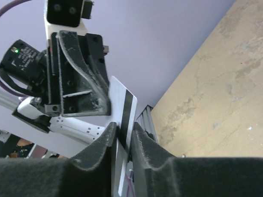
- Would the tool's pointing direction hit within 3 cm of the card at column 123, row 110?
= Yep
